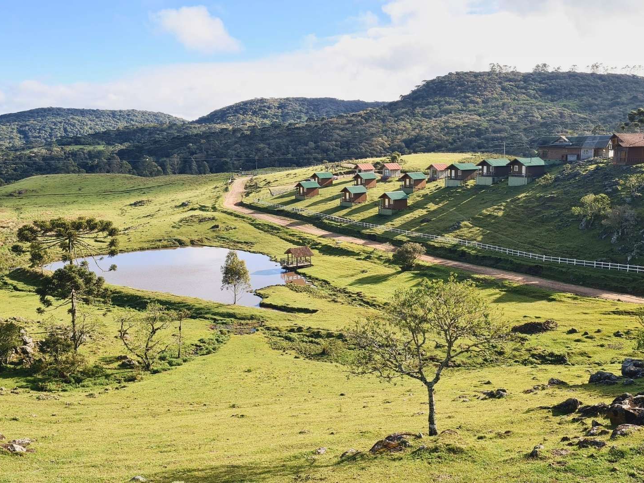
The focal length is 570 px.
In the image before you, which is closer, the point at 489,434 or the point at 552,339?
the point at 489,434

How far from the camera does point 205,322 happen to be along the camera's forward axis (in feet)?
195

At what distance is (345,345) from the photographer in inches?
2013

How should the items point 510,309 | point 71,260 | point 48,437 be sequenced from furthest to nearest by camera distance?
point 510,309
point 71,260
point 48,437

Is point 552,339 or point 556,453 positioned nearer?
point 556,453

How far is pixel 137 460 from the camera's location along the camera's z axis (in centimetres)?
2643

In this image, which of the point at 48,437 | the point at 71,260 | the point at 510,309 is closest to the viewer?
the point at 48,437

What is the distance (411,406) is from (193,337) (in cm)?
2529

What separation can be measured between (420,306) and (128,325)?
3652 centimetres

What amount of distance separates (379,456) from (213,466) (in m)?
7.48

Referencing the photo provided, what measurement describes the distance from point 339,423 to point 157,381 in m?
17.5

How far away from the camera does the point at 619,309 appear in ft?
194

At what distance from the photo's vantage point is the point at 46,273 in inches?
2970

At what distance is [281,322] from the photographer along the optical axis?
58.6m

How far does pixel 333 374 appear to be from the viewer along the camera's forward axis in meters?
44.7

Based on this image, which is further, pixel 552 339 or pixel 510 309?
pixel 510 309

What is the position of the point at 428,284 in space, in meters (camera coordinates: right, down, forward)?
(5.26, 2.15, 27.94)

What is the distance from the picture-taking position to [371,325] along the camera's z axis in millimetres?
29149

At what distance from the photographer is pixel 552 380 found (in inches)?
1504

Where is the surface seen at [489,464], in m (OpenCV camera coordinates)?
(6.93, 9.23, 23.31)

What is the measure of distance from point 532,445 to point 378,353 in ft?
26.6

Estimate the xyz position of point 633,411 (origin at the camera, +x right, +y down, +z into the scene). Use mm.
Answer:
(14496, 7937, 26199)

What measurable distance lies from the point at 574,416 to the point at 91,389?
105 ft
